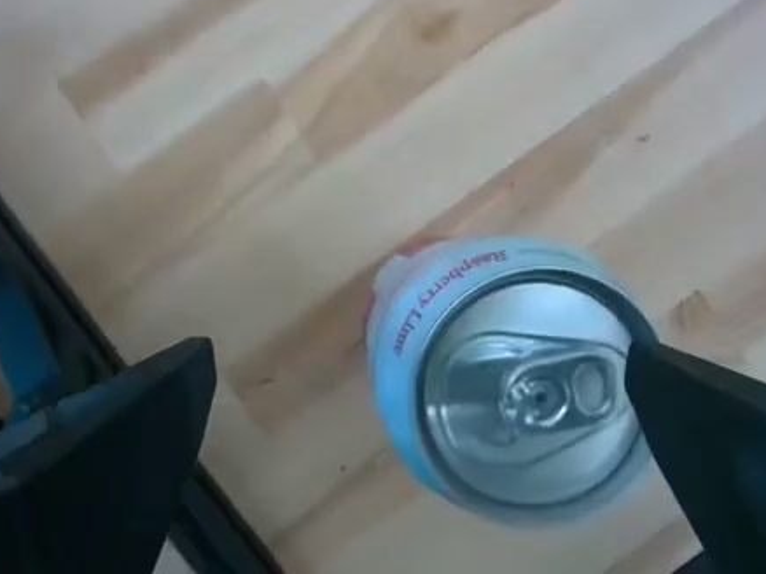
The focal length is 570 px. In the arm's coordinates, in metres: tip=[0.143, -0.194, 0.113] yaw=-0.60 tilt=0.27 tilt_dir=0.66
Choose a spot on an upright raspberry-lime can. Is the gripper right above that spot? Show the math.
Upright raspberry-lime can: pixel (516, 373)
Where the gripper would land: (411, 346)
Gap right in the image ≈ 0.023 m
Gap up in the image ≈ -0.006 m
Image right, in the arm's axes = (cos(yaw), sin(yaw)) = (cos(-0.60), sin(-0.60)) = (0.825, -0.565)
Image up, in the arm's axes = (-sin(yaw), cos(yaw)) = (0.565, 0.825)
Move = gap right · image right + gap up · image up = 0.023 · (0.825, -0.565) + (-0.006) · (0.565, 0.825) = (0.016, -0.018) m
Target = tip + move = (0.143, -0.194) + (0.016, -0.018) = (0.159, -0.212) m
Distance to move = √(0.016² + (-0.018)²) = 0.024 m
Lined up (within 0.02 m)? 0.024 ≥ 0.02, so no
